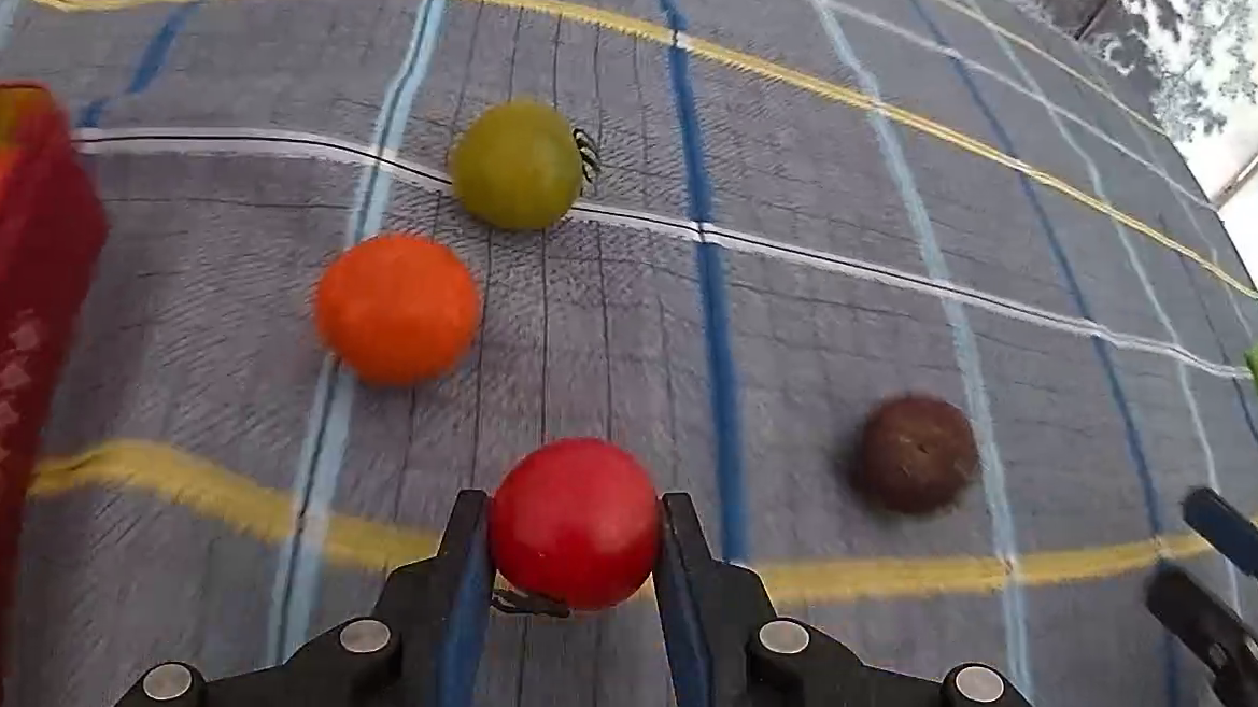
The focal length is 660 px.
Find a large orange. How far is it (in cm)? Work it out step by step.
Pixel: (396, 301)
Endpoints: (342, 253), (454, 361)
Span in the image = sqrt((454 - 342)**2 + (361 - 253)**2) = 156 px
Real span ~ 3.5 cm
Depth = focal length * real span / span in the image = 660 * 3.5 / 156 = 14.8 cm
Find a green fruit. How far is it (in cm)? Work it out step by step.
Pixel: (516, 160)
Endpoints: (450, 165), (581, 165)
Span in the image = 581 - 450 = 131 px
Real span ~ 3.6 cm
Depth = focal length * real span / span in the image = 660 * 3.6 / 131 = 18.1 cm
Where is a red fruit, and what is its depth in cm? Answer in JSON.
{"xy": [576, 524], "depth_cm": 10.1}
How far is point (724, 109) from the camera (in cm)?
24.8
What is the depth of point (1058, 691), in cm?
14.8
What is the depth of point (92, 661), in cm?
8.7
